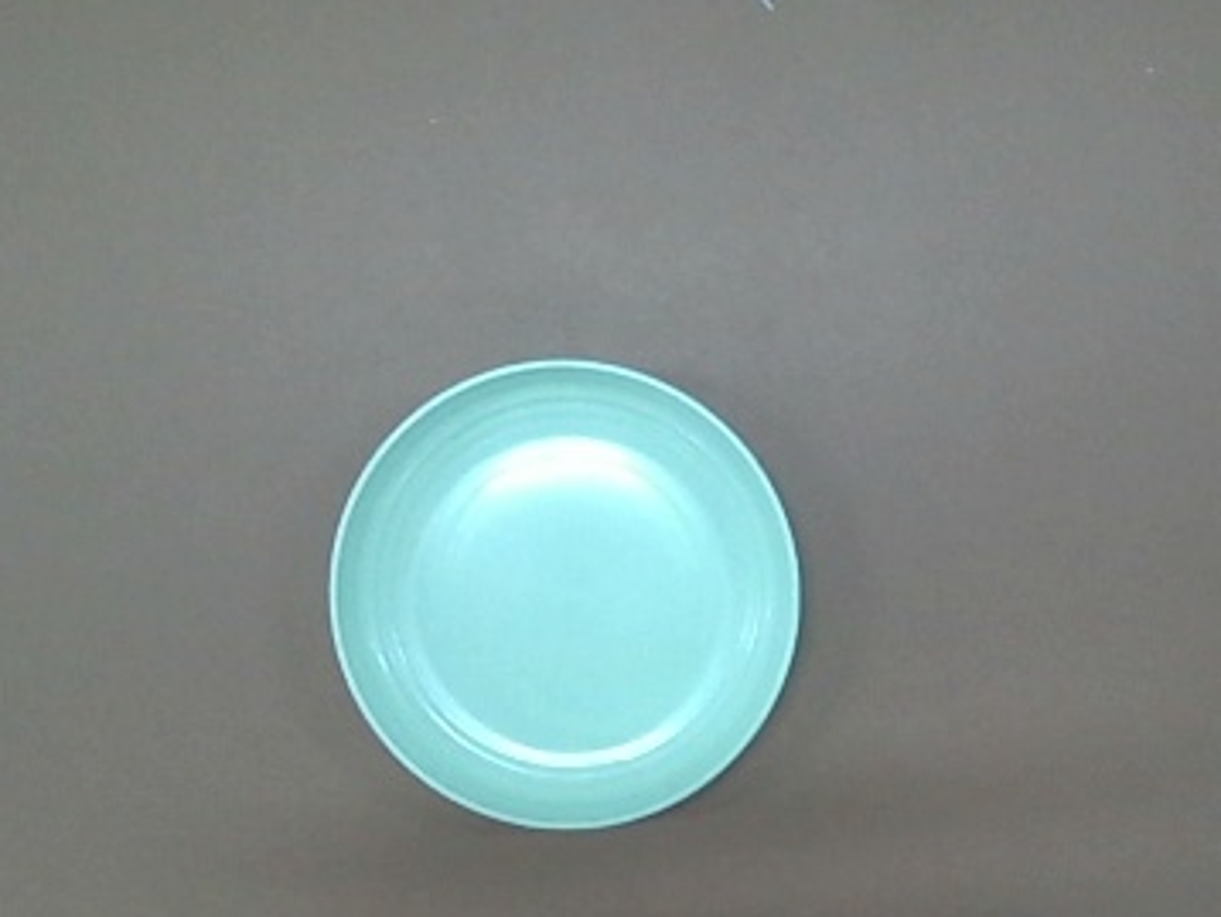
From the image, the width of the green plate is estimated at 7.8 inches.
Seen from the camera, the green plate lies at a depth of 22.5 inches.
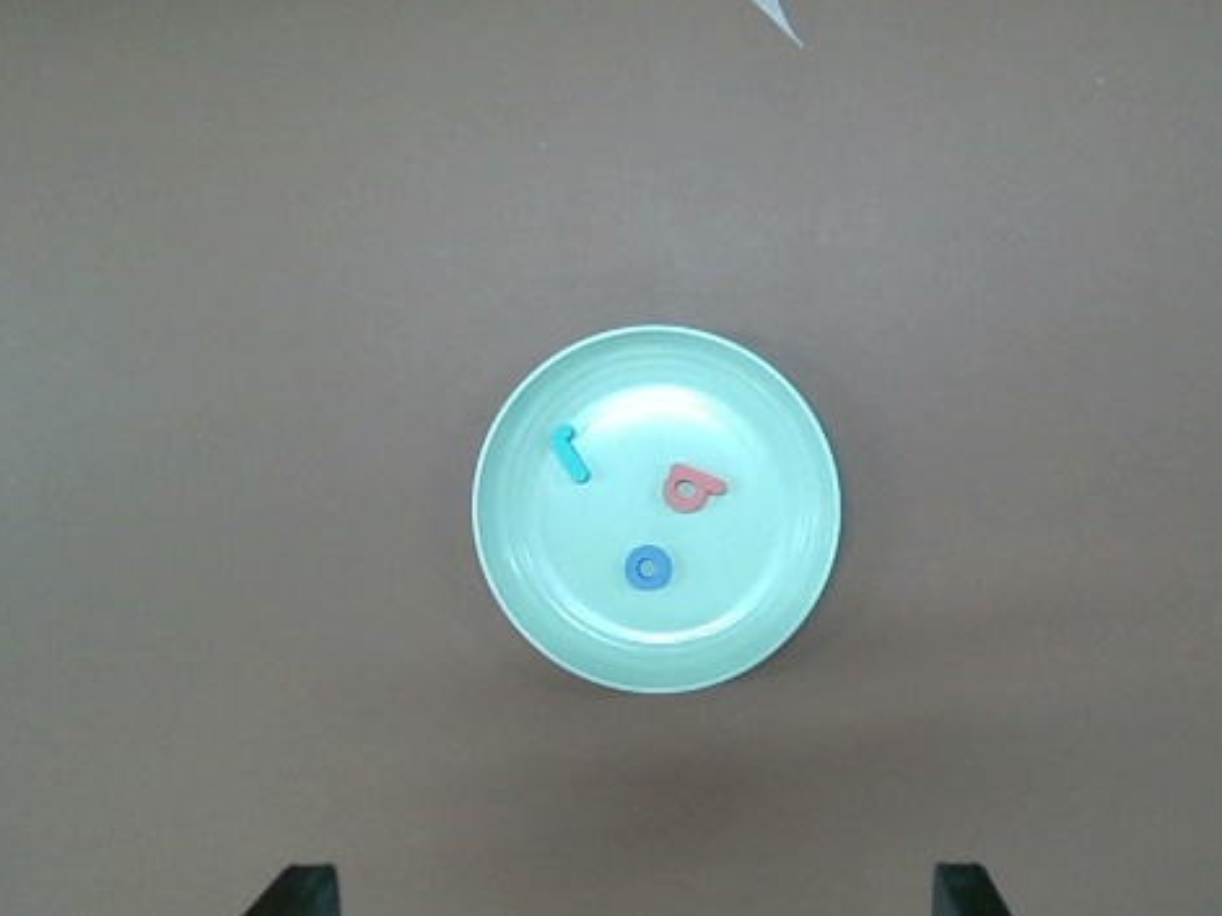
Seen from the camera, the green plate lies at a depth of 21.8 inches.
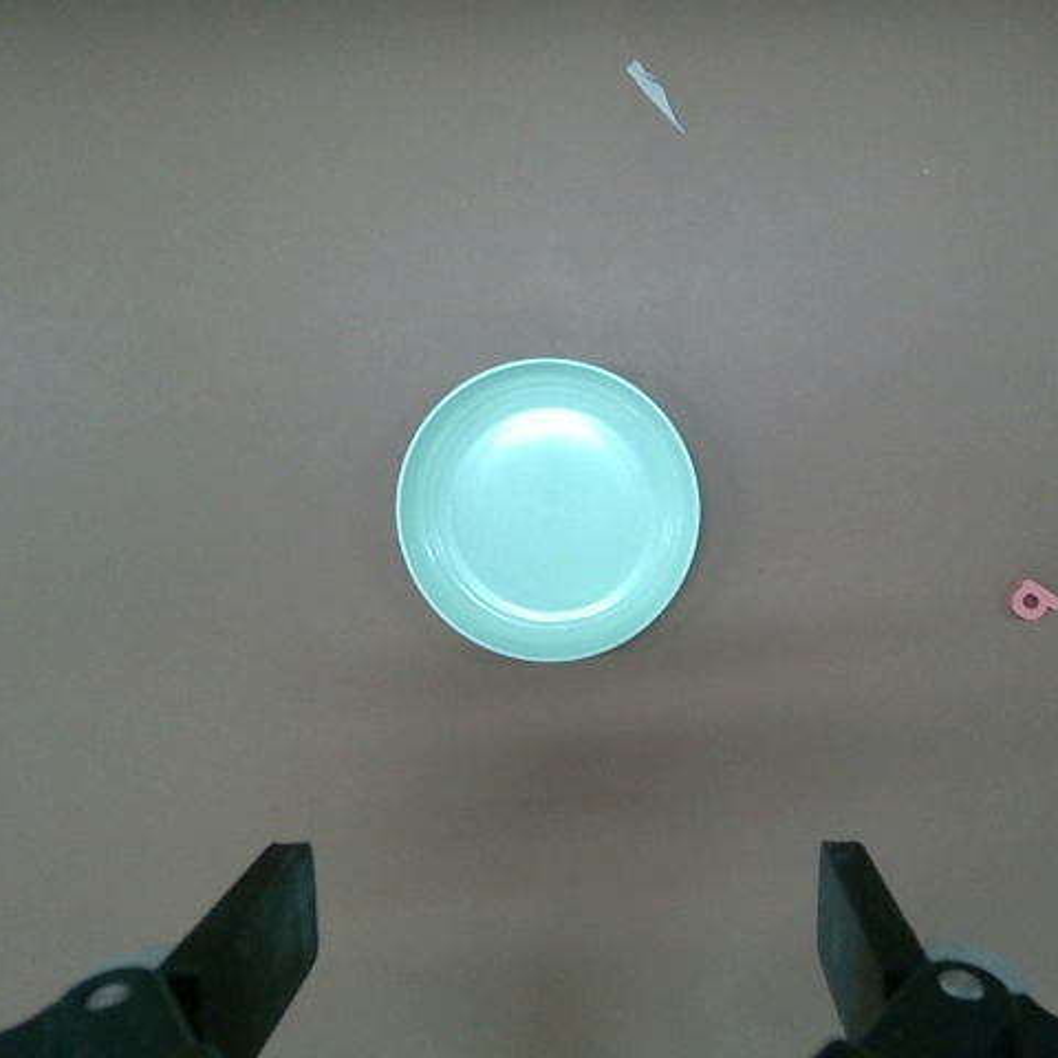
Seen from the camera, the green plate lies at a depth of 22.5 inches.
